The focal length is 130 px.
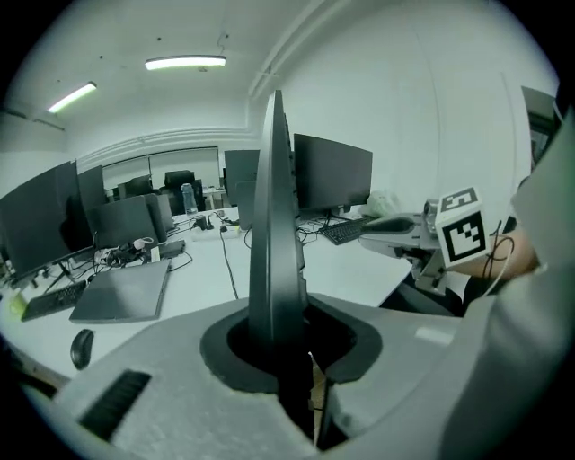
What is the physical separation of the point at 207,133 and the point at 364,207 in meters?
3.279

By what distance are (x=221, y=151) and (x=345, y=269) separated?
3.590 meters

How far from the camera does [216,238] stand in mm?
595

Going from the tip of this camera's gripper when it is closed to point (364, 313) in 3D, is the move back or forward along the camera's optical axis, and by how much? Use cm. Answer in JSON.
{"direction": "back", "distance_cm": 4.0}

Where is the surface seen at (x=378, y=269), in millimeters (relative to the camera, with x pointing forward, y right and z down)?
(403, 312, 146)

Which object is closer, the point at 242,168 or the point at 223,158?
the point at 242,168

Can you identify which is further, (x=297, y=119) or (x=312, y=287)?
(x=297, y=119)

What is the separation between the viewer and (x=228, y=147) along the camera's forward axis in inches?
111.95

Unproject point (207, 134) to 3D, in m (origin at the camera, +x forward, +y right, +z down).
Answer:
(2.330, -1.741, -2.023)

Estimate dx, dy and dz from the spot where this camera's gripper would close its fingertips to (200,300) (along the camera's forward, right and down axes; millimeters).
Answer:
(176, -229, 133)

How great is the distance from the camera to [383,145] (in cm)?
87.6

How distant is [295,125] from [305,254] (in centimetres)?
215.4

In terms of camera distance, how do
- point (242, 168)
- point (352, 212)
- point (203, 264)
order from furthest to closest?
point (352, 212), point (242, 168), point (203, 264)

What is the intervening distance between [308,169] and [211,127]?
299.2 cm

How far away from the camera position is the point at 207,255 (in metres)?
0.474

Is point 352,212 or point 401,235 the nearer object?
point 401,235

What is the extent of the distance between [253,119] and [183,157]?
1.872m

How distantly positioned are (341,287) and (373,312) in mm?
318

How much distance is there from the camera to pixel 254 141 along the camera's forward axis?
2970 mm

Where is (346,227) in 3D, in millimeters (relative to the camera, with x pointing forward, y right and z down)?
(675, 306, 0)

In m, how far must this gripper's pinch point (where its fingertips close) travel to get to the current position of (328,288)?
0.280

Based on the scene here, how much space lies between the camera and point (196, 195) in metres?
1.378

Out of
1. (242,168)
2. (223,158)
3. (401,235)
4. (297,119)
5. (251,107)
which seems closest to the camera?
(401,235)

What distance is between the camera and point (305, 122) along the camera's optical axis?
1.624 meters

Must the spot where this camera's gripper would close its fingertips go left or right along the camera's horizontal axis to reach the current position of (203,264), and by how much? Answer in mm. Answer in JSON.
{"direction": "left", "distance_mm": 302}

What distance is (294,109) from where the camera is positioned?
174.9cm

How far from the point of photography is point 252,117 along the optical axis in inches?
99.23
